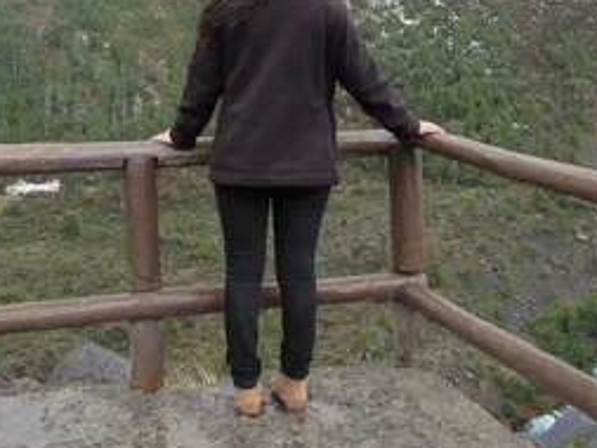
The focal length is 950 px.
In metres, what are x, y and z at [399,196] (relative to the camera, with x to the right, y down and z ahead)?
(0.44, -0.12, 4.13)

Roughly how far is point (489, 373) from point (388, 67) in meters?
27.7

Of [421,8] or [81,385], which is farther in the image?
[421,8]

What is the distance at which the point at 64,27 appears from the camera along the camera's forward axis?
52.5m

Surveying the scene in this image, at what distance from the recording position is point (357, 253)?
115 ft

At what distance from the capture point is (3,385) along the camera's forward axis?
6.22 metres

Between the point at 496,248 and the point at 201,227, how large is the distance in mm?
13597

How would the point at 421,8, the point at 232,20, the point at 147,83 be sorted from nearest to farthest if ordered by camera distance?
the point at 232,20 → the point at 147,83 → the point at 421,8

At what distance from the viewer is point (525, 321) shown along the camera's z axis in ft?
132

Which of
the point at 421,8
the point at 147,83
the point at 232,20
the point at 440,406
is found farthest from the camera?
the point at 421,8

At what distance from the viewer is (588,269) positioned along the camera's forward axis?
4782 cm

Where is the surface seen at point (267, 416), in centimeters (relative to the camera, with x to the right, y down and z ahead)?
(-12, 73, 379)

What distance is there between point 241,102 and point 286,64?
203mm

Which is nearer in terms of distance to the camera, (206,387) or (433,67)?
(206,387)

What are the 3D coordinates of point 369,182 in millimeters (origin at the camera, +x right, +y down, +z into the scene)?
(3530, -2105, 47259)

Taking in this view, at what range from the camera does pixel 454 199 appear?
46.8 m

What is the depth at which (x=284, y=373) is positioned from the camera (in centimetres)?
380

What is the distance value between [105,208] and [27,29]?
16612 millimetres

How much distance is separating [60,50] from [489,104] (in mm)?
24840

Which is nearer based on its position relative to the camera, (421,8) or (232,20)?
(232,20)

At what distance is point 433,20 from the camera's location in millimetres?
60062

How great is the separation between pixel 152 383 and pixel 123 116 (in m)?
44.4

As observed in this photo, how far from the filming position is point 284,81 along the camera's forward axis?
3.19m
